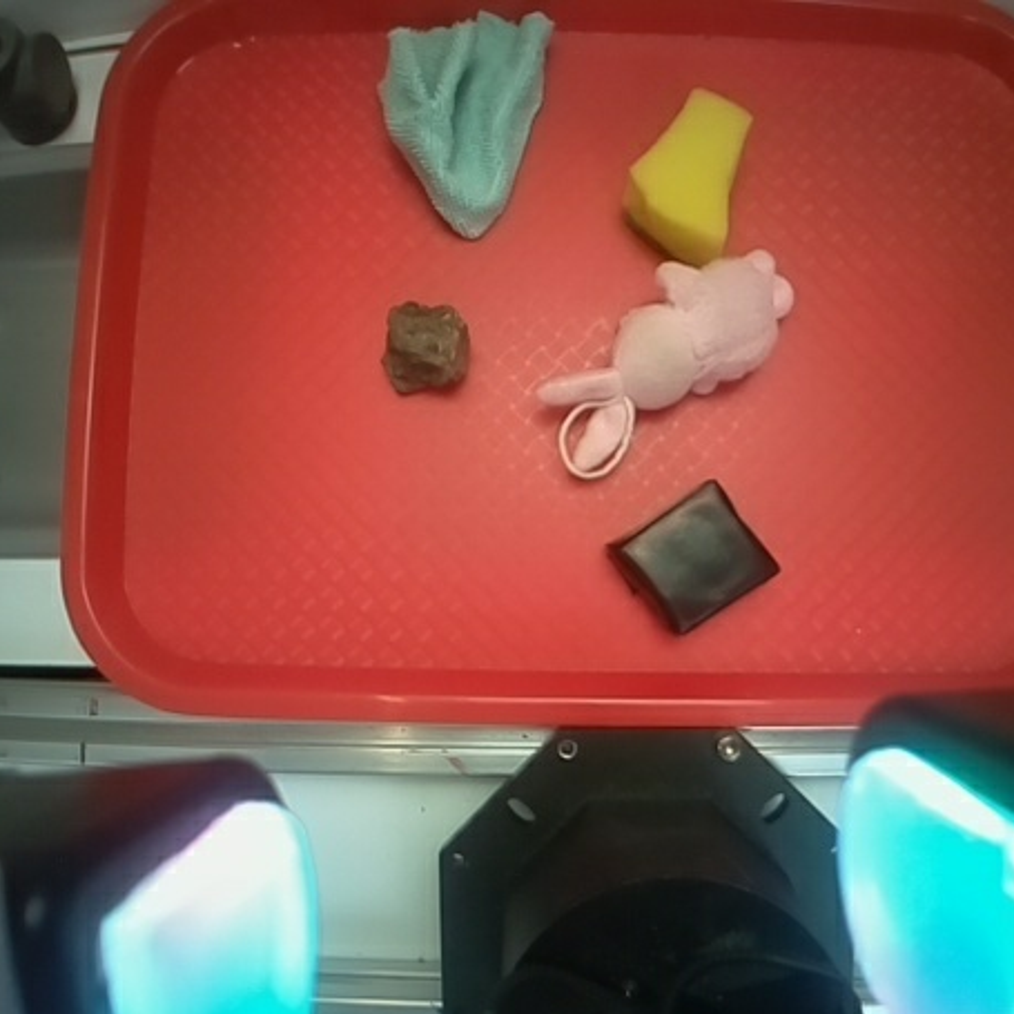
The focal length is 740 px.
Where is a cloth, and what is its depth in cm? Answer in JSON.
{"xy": [464, 112], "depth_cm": 27.3}
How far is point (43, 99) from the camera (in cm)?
27.6
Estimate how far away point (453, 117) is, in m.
0.27
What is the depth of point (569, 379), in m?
0.26
